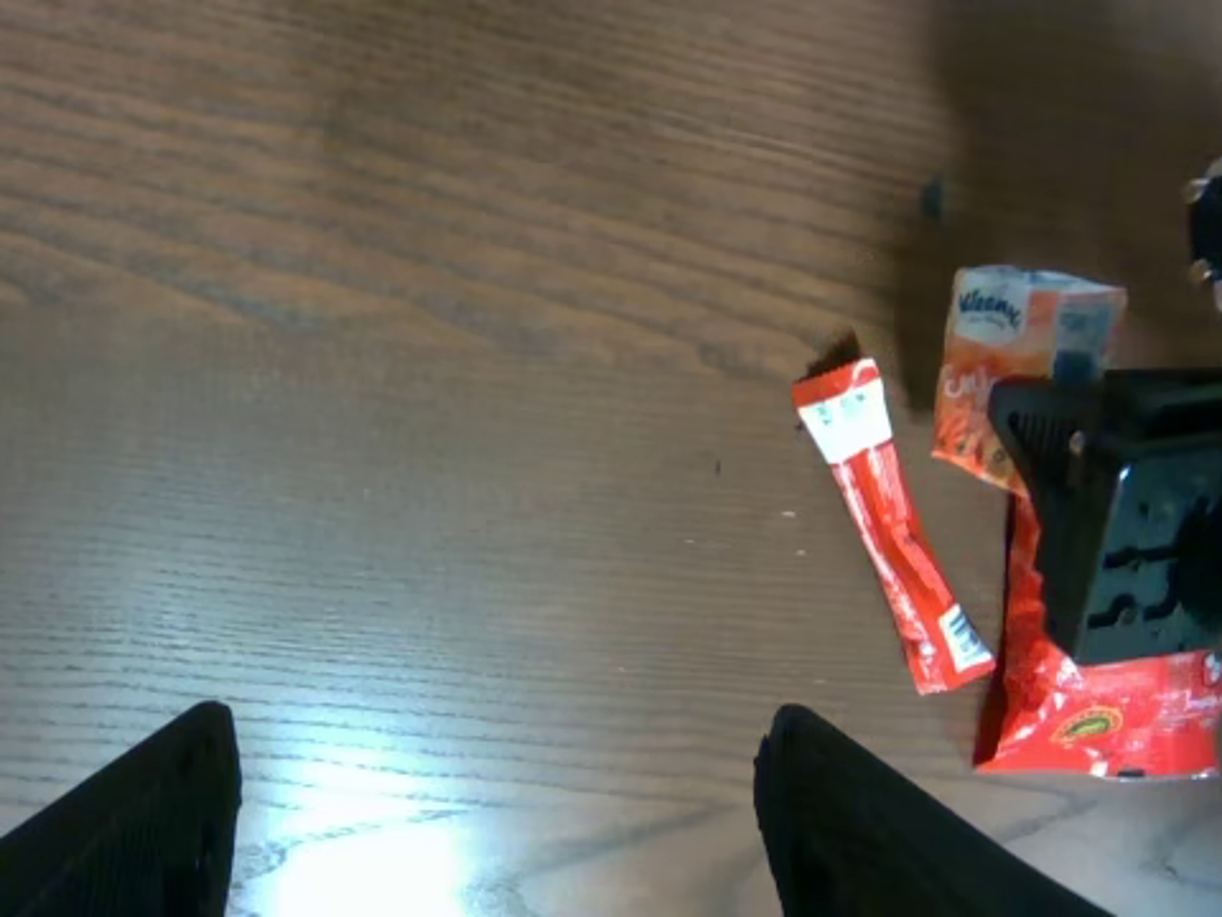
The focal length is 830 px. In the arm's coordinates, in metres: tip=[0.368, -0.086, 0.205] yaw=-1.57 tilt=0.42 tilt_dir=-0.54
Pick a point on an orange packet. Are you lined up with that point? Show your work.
Orange packet: at (1032, 322)
Where the gripper would land: (358, 493)
Offset right in the image ≈ 0.219 m
Offset up in the image ≈ 0.064 m
Image right, in the arm's axes = (cos(yaw), sin(yaw)) = (cos(-1.57), sin(-1.57)) = (0.001, -1.000)
Image up, in the arm's axes = (-sin(yaw), cos(yaw)) = (1.000, 0.001)
Move = offset right × image right + offset up × image up = 0.219 × (0.001, -1.000) + 0.064 × (1.000, 0.001) = (0.064, -0.219) m
Target = tip + move = (0.368, -0.086) + (0.064, -0.219) = (0.432, -0.305) m
Length of the move = √(0.064² + (-0.219)²) = 0.228 m
Lined up (within 0.02 m)? 0.228 ≥ 0.02, so no
